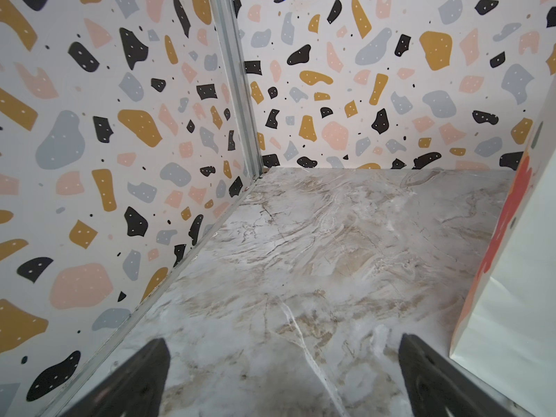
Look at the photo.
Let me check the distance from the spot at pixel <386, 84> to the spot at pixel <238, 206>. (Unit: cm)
The distance of the spot at pixel <386, 84> from the spot at pixel <238, 206> is about 35.4cm.
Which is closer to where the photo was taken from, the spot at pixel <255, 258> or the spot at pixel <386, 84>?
When the spot at pixel <255, 258> and the spot at pixel <386, 84> are compared by distance to the camera, the closer is the spot at pixel <255, 258>.
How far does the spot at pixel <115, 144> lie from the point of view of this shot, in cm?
Seen from the camera, the spot at pixel <115, 144> lies at a depth of 31.3cm.
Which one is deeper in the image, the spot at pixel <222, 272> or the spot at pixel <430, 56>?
Ranking the spot at pixel <430, 56> and the spot at pixel <222, 272> by depth, the farther comes out as the spot at pixel <430, 56>.
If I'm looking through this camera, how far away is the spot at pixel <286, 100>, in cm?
The spot at pixel <286, 100> is at a depth of 51.7cm.
